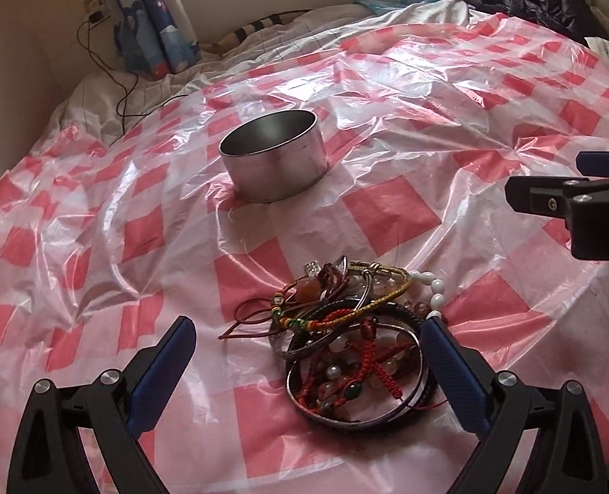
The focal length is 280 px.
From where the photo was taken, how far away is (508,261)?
14.1cm

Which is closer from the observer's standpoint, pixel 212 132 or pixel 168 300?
pixel 168 300

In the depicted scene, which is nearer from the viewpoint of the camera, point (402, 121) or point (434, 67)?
point (402, 121)

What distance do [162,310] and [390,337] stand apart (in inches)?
6.78

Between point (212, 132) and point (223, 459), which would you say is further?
point (212, 132)

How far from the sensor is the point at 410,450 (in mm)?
95

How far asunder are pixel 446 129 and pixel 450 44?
1.592ft

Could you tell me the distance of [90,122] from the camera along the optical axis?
0.516 metres

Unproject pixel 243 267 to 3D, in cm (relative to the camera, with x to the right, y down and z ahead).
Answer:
(-4.6, 1.5, 20.8)

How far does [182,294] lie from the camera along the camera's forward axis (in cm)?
20.6

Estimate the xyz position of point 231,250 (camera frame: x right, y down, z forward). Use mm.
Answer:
(-58, 3, 221)

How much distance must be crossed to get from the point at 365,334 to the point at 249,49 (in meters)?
0.885

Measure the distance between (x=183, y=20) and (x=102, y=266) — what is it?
900 millimetres

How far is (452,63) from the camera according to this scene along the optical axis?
1.192ft

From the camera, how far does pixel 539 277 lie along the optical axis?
12.3 cm

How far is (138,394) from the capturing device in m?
0.062

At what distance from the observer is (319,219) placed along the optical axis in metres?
0.211

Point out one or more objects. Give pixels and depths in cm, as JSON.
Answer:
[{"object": "empty round metal tin", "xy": [274, 155], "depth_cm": 21.7}, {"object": "red-and-white checked plastic sheet", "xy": [127, 227], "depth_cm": 27.3}]
